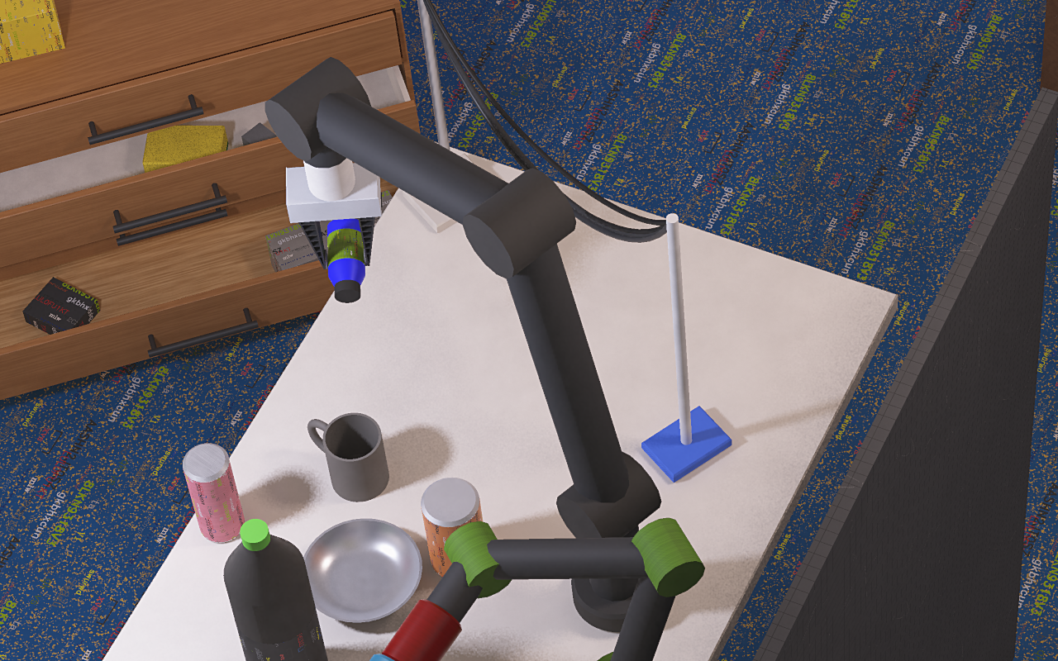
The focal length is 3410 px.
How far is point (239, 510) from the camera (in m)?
3.910
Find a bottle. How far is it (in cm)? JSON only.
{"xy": [272, 598], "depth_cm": 360.1}
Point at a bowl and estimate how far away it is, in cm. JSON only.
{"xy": [363, 569], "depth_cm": 389.3}
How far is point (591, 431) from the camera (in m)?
3.587
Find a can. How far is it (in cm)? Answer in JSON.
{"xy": [213, 492], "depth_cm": 384.7}
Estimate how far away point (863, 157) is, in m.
5.151
